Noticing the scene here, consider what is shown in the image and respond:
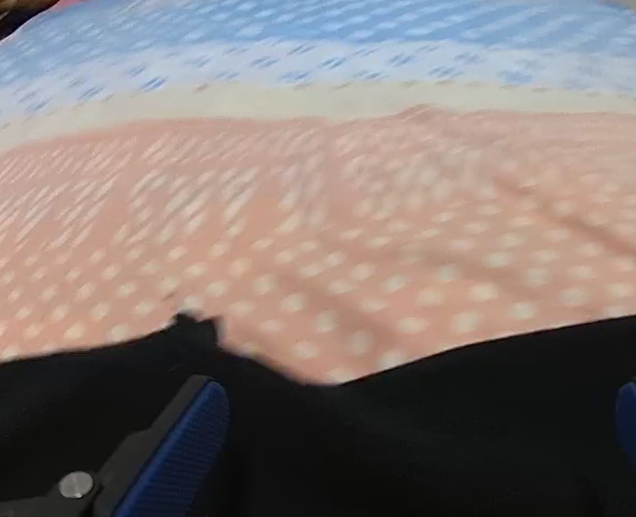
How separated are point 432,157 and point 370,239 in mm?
93

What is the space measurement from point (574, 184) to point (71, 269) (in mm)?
297

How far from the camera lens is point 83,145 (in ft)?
1.17

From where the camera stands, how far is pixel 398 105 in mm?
372

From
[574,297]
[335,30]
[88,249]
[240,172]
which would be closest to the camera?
[574,297]

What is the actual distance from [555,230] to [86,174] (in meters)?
0.31

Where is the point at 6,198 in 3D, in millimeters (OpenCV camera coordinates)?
(-236, -41, 306)

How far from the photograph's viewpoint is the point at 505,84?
40.9 cm

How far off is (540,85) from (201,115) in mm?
313

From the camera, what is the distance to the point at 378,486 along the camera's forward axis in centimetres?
12.3

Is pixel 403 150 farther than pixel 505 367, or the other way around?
pixel 403 150

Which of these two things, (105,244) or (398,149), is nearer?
(105,244)

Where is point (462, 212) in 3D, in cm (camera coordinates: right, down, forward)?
(7.7, -2.4, 25.0)

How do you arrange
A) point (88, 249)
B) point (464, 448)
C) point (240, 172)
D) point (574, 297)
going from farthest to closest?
point (240, 172), point (88, 249), point (574, 297), point (464, 448)

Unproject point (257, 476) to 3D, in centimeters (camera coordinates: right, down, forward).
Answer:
(-2.0, 6.3, 13.1)

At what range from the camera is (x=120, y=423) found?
0.15 meters

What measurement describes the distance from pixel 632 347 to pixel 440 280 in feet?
0.30

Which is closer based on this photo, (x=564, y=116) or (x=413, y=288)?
(x=413, y=288)

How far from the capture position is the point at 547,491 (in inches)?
4.34

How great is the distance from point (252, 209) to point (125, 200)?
89mm

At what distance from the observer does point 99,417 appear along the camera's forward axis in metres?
0.15

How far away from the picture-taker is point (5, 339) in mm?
203

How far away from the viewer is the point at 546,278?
0.20 meters
